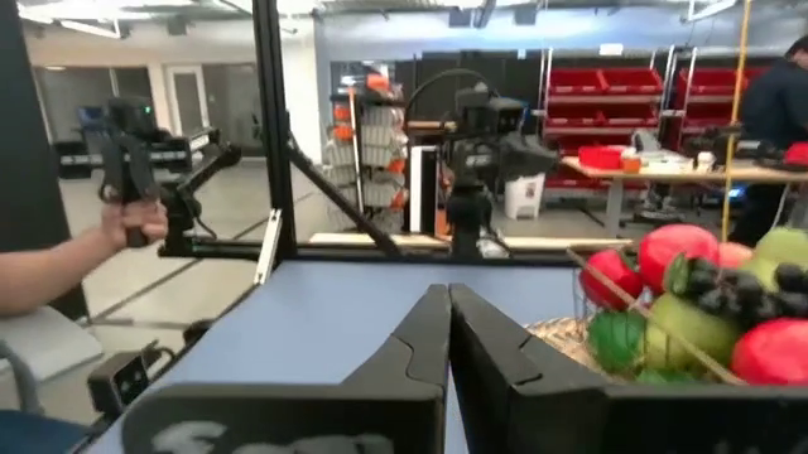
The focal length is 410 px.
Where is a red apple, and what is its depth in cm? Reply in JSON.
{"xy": [677, 238], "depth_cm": 41.0}
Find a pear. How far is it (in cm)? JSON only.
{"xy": [711, 332], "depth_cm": 33.9}
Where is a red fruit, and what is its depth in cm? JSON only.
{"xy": [607, 260], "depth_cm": 44.3}
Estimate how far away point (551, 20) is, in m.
4.442
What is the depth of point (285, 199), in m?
0.775
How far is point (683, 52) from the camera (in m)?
3.727
